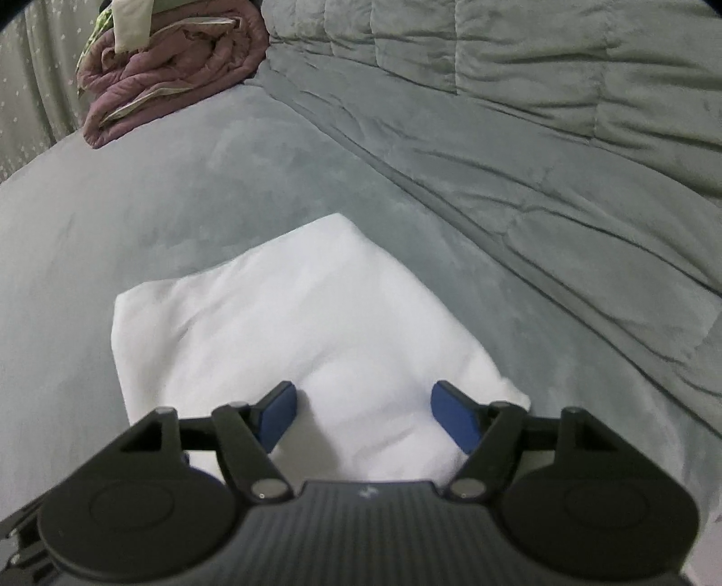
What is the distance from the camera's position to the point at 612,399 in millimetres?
144

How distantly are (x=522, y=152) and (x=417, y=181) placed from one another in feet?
0.302

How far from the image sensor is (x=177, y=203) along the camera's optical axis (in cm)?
30.8

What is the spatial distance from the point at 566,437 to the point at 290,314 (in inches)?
6.16

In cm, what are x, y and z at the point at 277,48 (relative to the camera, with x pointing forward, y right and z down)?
(58.2, -20.5, -60.4)

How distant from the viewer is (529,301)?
0.193 meters

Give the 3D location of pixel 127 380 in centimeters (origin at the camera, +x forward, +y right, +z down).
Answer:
(15.4, -13.7, 4.0)

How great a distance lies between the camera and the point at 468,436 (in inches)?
4.07

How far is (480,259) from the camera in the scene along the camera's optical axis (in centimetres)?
21.9

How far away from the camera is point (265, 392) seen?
0.537 ft

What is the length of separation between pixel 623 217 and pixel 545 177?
5.7 cm

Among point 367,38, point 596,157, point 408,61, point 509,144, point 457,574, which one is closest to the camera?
point 457,574

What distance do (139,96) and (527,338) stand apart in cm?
92.0

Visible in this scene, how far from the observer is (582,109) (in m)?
0.156

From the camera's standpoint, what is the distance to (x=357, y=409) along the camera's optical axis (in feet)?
0.516

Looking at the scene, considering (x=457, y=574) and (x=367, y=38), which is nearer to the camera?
(x=457, y=574)

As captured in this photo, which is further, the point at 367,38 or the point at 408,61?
the point at 367,38

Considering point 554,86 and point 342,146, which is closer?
point 554,86

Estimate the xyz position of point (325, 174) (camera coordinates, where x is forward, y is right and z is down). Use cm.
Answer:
(30.6, -4.0, -13.2)

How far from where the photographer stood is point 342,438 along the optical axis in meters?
0.150

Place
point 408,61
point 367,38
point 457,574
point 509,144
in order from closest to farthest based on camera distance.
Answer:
1. point 457,574
2. point 509,144
3. point 408,61
4. point 367,38

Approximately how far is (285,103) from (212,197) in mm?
254

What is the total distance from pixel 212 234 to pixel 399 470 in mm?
243
